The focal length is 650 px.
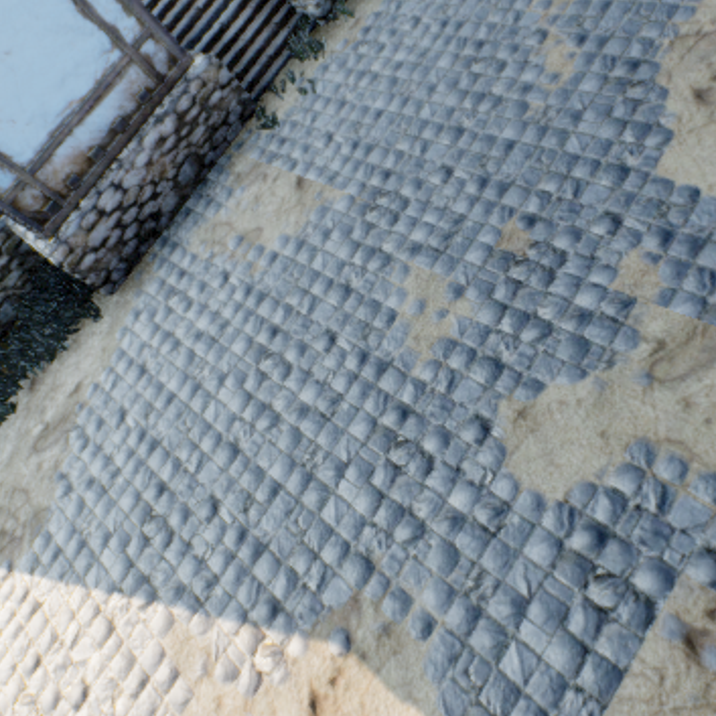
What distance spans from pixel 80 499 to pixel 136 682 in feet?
7.38

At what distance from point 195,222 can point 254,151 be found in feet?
4.11

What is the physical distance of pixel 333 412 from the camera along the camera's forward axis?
630 cm

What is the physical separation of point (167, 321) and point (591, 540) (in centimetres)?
564

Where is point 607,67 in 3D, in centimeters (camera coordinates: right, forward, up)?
(259, 637, 301)

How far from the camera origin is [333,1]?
9210 millimetres

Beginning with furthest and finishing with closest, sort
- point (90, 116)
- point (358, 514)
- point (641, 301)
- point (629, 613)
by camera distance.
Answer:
point (90, 116) → point (358, 514) → point (641, 301) → point (629, 613)

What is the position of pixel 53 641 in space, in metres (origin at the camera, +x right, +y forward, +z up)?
(-2.98, 6.88, -2.80)

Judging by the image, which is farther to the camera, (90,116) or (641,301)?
(90,116)

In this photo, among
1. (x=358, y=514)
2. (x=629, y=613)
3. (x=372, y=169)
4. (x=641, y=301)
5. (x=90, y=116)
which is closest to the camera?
(x=629, y=613)

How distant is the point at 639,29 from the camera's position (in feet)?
20.9

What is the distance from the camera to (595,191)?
5827mm

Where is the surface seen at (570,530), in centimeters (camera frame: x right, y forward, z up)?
(159, 473, -126)

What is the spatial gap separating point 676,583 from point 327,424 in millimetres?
3264

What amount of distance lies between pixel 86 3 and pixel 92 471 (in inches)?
211

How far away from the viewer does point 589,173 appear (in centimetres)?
594

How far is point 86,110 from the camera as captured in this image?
317 inches

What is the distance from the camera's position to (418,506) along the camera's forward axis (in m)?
5.44

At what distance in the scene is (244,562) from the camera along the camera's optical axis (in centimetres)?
610

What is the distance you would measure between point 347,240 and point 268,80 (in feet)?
11.9

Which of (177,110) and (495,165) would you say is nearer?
(495,165)

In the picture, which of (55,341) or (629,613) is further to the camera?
(55,341)

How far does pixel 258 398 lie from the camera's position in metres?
6.87
